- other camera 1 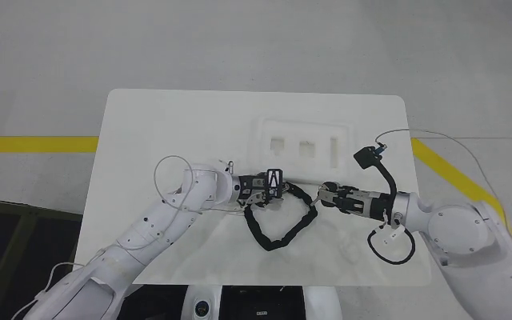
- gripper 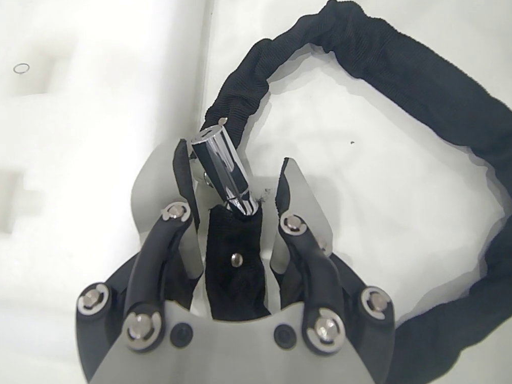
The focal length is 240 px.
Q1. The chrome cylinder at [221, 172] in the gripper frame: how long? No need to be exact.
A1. ~0.04 m.

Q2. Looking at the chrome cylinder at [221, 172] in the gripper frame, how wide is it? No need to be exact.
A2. ~0.02 m.

